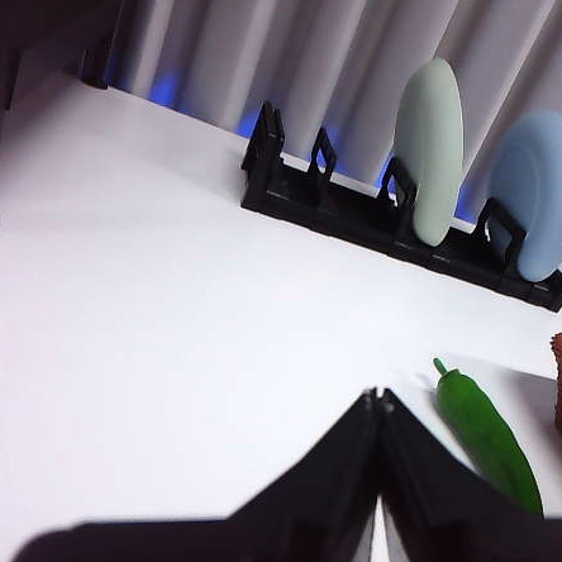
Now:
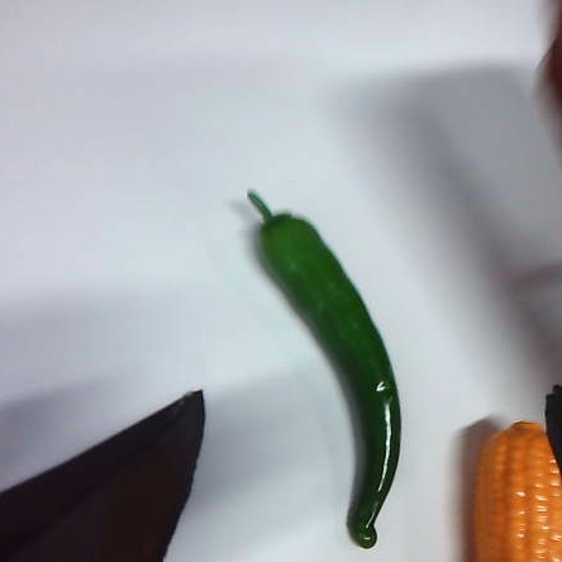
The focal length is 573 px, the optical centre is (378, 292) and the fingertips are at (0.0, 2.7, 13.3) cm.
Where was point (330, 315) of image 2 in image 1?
[486, 434]
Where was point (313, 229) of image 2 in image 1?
[474, 382]
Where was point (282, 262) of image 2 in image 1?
[453, 398]
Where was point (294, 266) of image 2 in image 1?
[461, 401]
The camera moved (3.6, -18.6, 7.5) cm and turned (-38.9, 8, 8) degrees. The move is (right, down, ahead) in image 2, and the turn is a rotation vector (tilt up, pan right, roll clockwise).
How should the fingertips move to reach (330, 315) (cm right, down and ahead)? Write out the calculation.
In image 1: (486, 434)
Lens distortion: small
Without the rotation = (486, 434) rotated by (38.9, -8, -8) degrees = (397, 14)
Shift in y = 14 - 315 = -301 px
Pixels from centre = 14 - 292 = -278 px
Depth = (focal length * move down - pixels from centre * move ahead) / shift = (573 * (-18.6) - (-278) * 7.5) / (-301) = (-10657.8 - (-2085)) / (-301) = -8572.8 / (-301) = 28.5 cm
Right of the camera = (x - centre x) * depth / focal length = (330 - 378) * 28.5 / 573 = -2.4 cm
Down from the camera = (y - centre y) * depth / focal length = (315 - 292) * 28.5 / 573 = 1.1 cm
From the fingertips = (right, down, depth) - fingertips = (-2.4, 1.1, 28.5) - (0.0, 2.7, 13.3) = (-2.4, -1.6, 15.2) cm
If I closed now, would that point be between the fingertips? no
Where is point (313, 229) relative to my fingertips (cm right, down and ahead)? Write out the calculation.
In image 1: (474, 382)
Lens distortion: small
Without the rotation = (474, 382) rotated by (38.9, -8, -8) degrees = (380, -47)
Shift in y = -47 - 229 = -276 px
Pixels from centre = -47 - 292 = -339 px
Depth = (focal length * move down - pixels from centre * move ahead) / shift = (573 * (-18.6) - (-339) * 7.5) / (-276) = (-10657.8 - (-2542.5)) / (-276) = -8115.3 / (-276) = 29.4 cm
Right of the camera = (x - centre x) * depth / focal length = (313 - 378) * 29.4 / 573 = -3.3 cm
Down from the camera = (y - centre y) * depth / focal length = (229 - 292) * 29.4 / 573 = -3.2 cm
From the fingertips = (right, down, depth) - fingertips = (-3.3, -3.2, 29.4) - (0.0, 2.7, 13.3) = (-3.3, -5.9, 16.1) cm
If I closed now, would that point be between the fingertips? no
